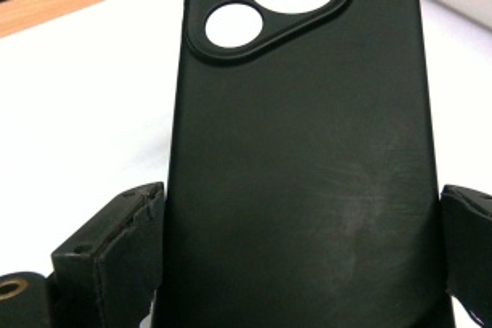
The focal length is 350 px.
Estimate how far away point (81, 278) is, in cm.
6.1
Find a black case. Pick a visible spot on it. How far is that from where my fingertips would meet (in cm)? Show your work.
Where the fingertips would meet: pixel (298, 216), depth ≈ 11.4 cm
Black case: pixel (303, 298), depth ≈ 8.1 cm
Forward = object depth − fingertip depth = 8.1 − 11.4 = -3.3 cm
Right of the fingertips ≈ -0.2 cm
Down from the fingertips ≈ 1.7 cm
Total distance = √(forward² + right² + down²) = √((-3.3)² + (-0.2)² + 1.7²) = 3.7 cm
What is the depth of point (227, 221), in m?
0.085
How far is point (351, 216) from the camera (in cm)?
8.6
